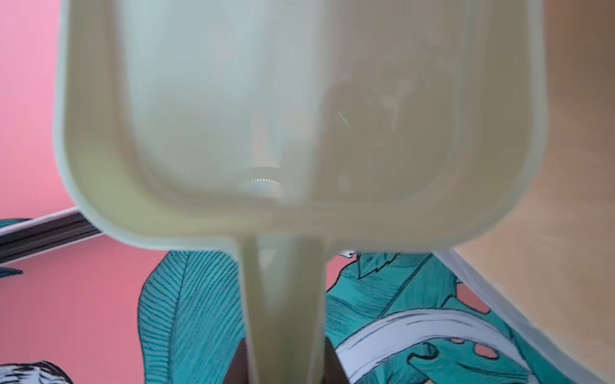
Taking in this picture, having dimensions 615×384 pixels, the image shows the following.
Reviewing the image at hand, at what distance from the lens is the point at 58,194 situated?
432 mm

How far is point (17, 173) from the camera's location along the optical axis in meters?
0.38

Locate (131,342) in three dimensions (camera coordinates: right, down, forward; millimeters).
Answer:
(-234, 186, 399)

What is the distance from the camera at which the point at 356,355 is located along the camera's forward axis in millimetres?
411

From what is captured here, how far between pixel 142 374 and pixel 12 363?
0.565 ft

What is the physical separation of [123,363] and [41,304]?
15.6 cm

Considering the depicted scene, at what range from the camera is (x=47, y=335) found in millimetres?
396

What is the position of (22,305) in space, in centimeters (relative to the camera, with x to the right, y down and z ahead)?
(-40.5, 15.1, 41.4)

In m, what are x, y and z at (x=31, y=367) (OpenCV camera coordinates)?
(-0.354, 0.210, 0.377)

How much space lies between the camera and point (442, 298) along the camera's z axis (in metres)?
0.45

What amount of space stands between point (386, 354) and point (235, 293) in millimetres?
214

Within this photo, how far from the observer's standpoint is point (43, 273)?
0.44 meters

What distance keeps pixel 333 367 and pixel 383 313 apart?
387 millimetres

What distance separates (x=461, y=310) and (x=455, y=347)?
49mm

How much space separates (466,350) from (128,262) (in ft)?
1.60

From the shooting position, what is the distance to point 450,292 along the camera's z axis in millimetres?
460

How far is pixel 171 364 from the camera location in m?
0.39

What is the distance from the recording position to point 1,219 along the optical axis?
423 millimetres
